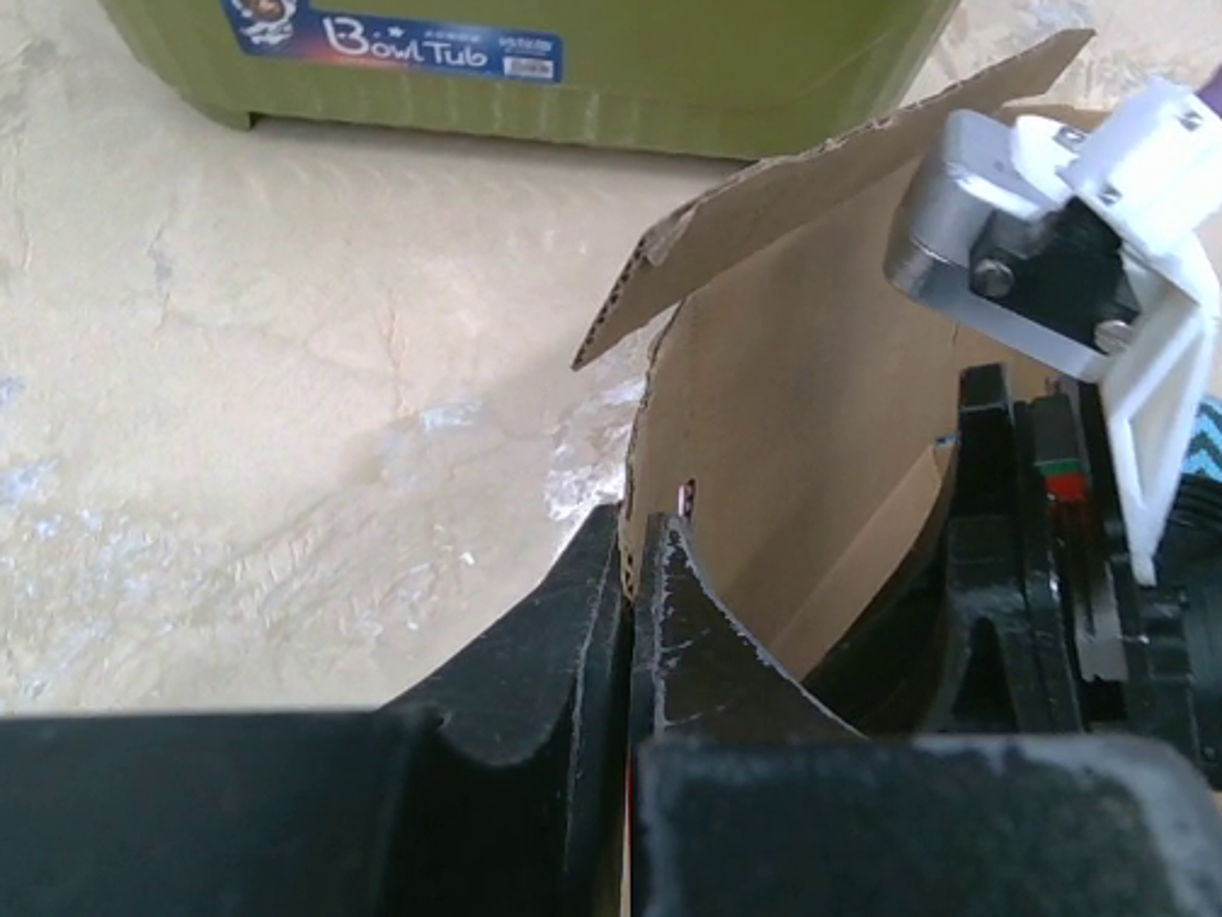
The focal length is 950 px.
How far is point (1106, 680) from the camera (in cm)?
14.5
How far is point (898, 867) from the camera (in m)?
0.030
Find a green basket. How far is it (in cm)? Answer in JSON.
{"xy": [619, 8], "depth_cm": 32.5}
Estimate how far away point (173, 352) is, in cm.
36.6
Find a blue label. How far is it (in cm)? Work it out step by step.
Position in the image: (270, 13)
Edge pixels: (224, 8), (562, 75)
Span in the image = √((562 − 224)² + (75 − 8)²) = 345 px
Actual span ≈ 12.0 cm
Distance from the camera = focal length × actual span ÷ span in the image = 950 × 12.0 ÷ 345 = 33.0 cm
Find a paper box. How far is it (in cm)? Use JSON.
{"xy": [803, 384], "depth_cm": 18.9}
